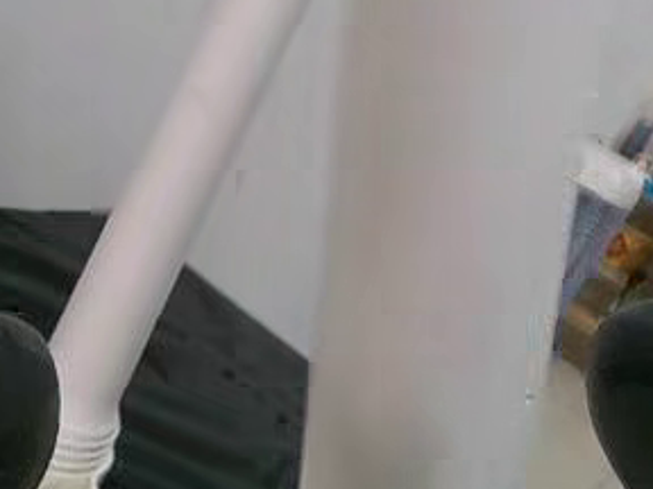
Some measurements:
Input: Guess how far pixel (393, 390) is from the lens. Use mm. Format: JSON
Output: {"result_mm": 94}
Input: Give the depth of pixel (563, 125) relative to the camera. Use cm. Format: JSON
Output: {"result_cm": 9.4}
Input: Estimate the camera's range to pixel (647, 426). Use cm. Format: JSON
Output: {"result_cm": 9.2}
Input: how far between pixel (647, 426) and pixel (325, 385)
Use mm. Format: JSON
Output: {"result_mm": 32}
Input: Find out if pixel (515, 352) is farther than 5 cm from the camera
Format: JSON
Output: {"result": true}
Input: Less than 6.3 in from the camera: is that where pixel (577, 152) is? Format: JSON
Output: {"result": true}
